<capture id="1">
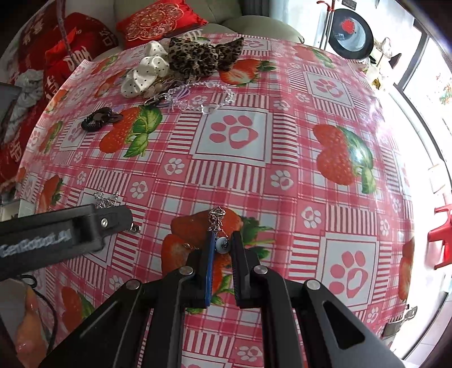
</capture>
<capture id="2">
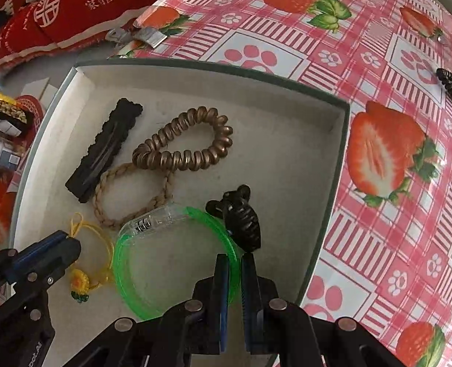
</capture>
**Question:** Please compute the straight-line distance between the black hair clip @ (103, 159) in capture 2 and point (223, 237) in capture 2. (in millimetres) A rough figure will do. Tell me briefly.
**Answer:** roughly 100 millimetres

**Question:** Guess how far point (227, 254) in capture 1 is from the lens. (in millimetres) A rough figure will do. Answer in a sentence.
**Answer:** The camera is 125 millimetres from point (227, 254) in capture 1.

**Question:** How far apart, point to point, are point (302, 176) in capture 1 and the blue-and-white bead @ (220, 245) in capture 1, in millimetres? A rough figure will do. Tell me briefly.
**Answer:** About 91 millimetres.

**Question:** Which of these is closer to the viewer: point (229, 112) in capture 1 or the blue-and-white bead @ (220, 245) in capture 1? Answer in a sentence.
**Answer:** That would be the blue-and-white bead @ (220, 245) in capture 1.

